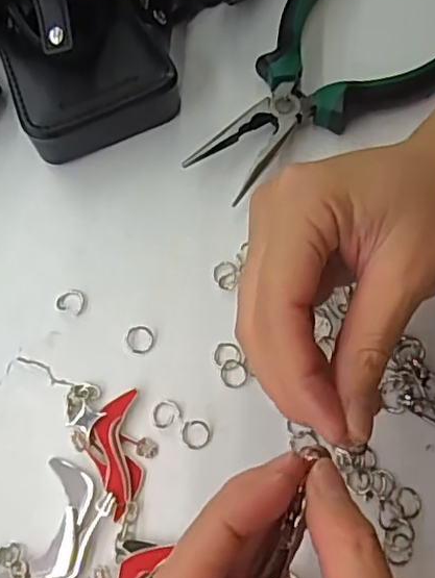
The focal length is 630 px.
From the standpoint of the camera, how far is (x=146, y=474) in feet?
0.904

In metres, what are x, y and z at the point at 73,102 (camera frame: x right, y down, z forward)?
(-0.067, -0.087, 0.294)

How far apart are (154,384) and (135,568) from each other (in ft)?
0.244

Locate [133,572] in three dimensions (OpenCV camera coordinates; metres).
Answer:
(-0.033, 0.112, 0.257)

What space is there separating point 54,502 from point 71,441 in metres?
0.025

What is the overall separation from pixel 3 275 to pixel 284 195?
0.549ft

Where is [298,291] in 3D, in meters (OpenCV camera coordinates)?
(0.025, 0.001, 0.191)

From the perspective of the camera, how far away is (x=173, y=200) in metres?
0.316

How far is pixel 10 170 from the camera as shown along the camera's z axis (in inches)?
12.63

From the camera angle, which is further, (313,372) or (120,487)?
(120,487)

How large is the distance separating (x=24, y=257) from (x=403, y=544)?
0.699 ft

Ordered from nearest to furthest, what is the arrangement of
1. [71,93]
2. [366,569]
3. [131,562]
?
[366,569] → [131,562] → [71,93]

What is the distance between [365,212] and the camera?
19.8 cm

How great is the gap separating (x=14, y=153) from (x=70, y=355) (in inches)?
4.29

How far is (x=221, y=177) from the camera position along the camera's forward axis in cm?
31.6

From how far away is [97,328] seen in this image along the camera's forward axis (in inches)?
11.68

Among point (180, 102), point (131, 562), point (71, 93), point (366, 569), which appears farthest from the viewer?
point (180, 102)

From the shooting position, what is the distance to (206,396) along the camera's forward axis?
0.934 ft

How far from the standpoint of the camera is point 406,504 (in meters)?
0.265

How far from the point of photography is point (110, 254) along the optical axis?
1.008ft

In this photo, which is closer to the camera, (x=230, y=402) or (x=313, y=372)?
(x=313, y=372)

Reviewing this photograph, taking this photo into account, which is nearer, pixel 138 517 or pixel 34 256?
pixel 138 517

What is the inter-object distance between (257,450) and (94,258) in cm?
11.8
